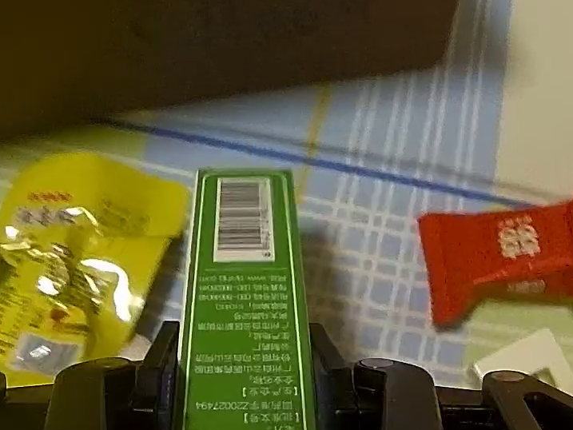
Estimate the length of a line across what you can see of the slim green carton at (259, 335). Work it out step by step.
Actual span ≈ 2.6 cm
Edge pixels: (181, 335), (308, 335)
Span in pixels = 308 - 181 = 127 px
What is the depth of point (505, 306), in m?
0.207
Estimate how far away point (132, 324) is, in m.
0.209
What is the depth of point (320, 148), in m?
0.242
